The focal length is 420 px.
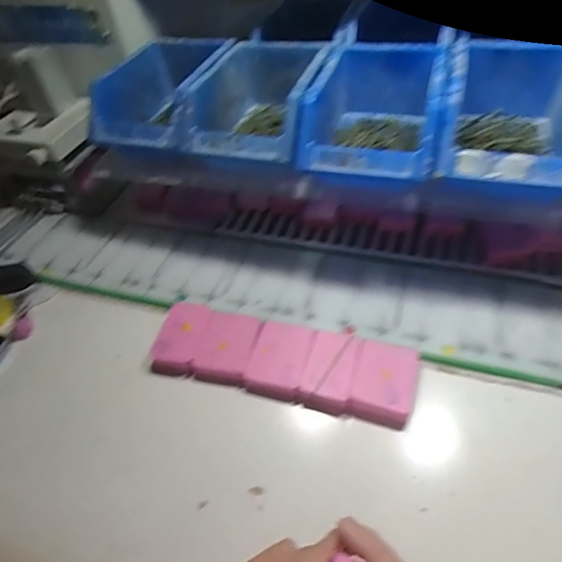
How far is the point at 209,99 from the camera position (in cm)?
45.3

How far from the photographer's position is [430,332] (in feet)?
1.371

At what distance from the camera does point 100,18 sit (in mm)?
533

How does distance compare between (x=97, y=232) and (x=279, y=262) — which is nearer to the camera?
(x=279, y=262)

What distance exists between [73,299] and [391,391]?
36.5 centimetres

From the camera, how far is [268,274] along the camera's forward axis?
490mm

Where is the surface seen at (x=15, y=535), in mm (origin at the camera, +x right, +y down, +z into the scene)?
(-263, 252, 419)

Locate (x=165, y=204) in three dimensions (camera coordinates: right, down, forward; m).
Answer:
(-0.162, -0.107, 0.593)

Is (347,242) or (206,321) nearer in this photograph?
(206,321)

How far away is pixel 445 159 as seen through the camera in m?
0.367

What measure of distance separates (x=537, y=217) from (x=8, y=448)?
22.76 inches

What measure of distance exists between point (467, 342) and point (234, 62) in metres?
0.396

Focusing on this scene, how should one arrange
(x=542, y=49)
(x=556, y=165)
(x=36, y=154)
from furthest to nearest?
(x=36, y=154)
(x=542, y=49)
(x=556, y=165)

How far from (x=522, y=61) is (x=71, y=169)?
0.563 m

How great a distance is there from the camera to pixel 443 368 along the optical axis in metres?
0.399

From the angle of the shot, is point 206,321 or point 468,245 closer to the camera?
point 206,321

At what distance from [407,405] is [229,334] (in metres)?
0.179

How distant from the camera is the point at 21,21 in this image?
564 mm

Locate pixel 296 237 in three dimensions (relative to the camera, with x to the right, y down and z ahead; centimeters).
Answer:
(1.9, -5.5, 54.0)

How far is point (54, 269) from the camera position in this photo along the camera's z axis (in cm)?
51.7

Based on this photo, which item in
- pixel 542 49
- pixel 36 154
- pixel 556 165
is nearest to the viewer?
pixel 556 165

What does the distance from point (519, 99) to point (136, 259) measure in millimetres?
471

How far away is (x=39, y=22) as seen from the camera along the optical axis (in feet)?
1.833
